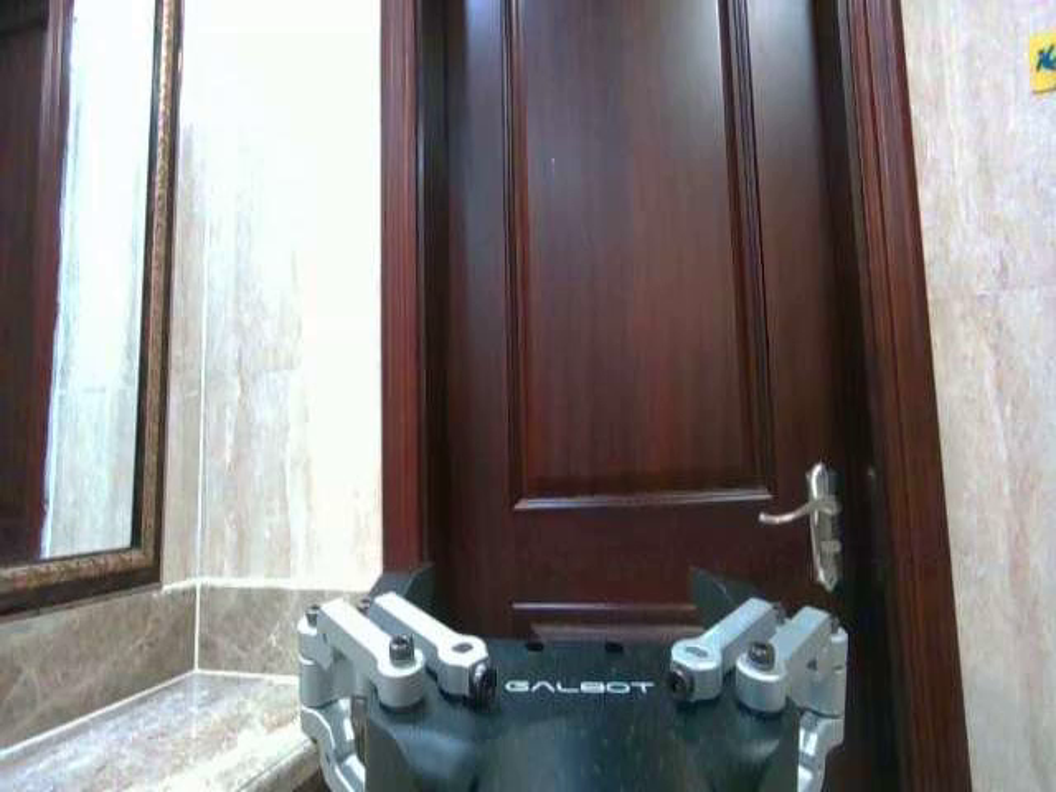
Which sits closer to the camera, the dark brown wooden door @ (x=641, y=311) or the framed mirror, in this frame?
the dark brown wooden door

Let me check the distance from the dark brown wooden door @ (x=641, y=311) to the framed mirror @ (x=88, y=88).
124.2 centimeters

